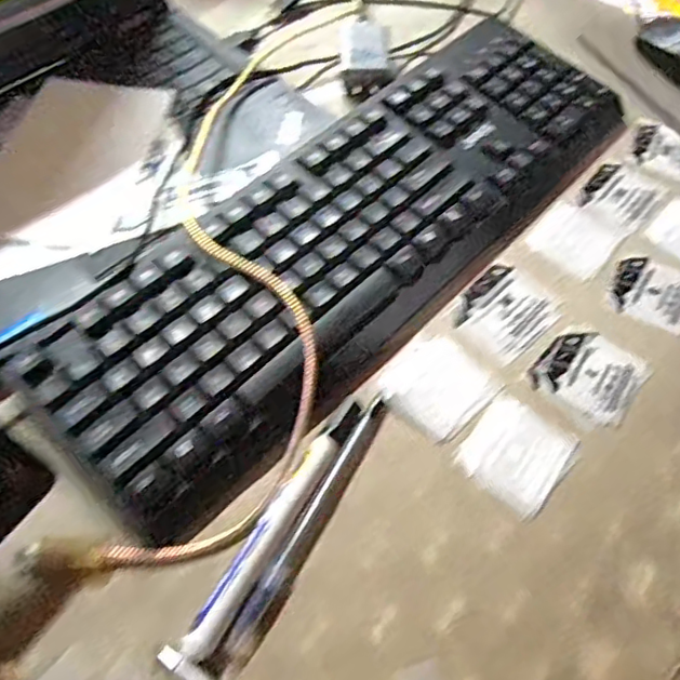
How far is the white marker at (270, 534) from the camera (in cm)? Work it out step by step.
Edges: (356, 404), (190, 659)
Actual span across the line of sight ≈ 15.4 cm
Apparent span = √((356 - 190)² + (659 - 404)²) = 304 px
Focal length ≈ 630 px
Distance = focal length × actual span / apparent span = 630 × 15.4 / 304 = 31.9 cm
